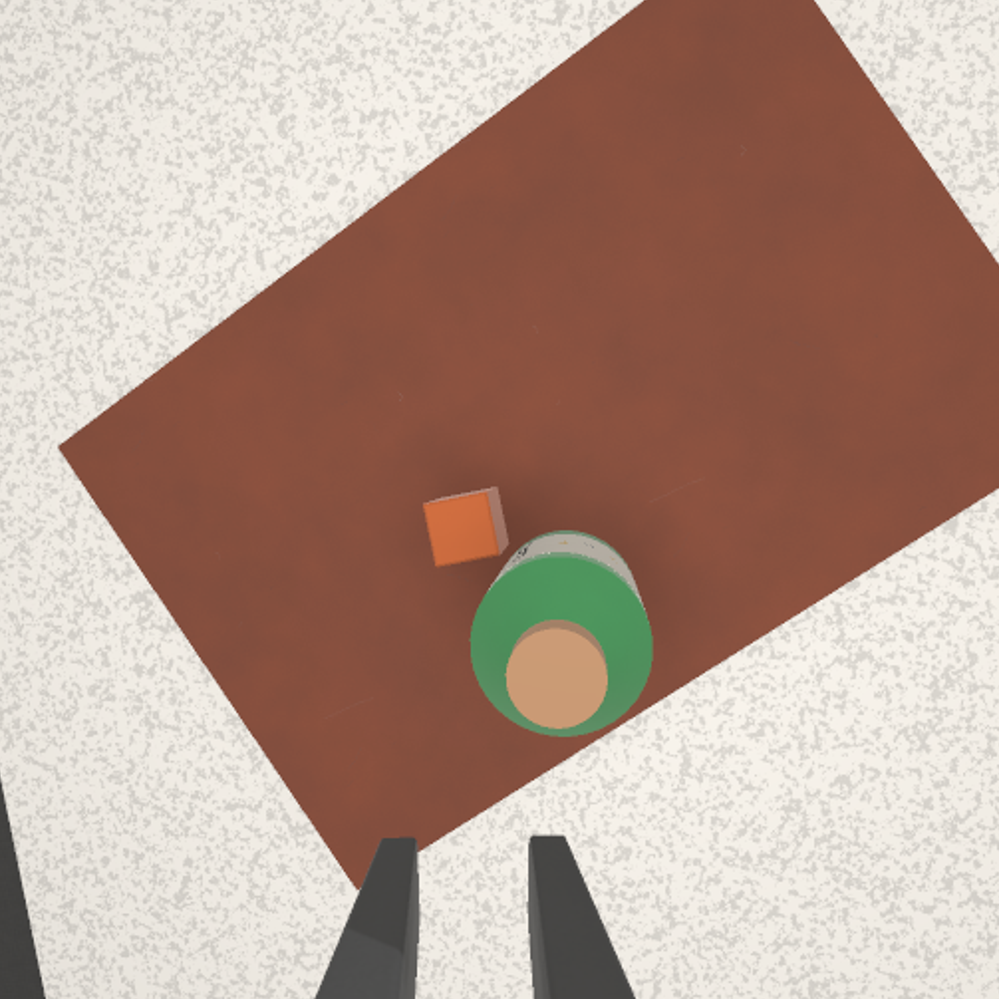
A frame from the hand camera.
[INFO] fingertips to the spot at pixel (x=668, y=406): Right by 8.6 cm, then up by 2.3 cm, then forward by 25.0 cm.
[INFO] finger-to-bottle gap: 12.1 cm.
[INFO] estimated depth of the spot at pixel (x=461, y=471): 37.3 cm.
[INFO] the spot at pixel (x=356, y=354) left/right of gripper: Left.
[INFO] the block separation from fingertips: 21.1 cm.
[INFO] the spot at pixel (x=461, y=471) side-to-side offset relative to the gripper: Left by 0.4 cm.
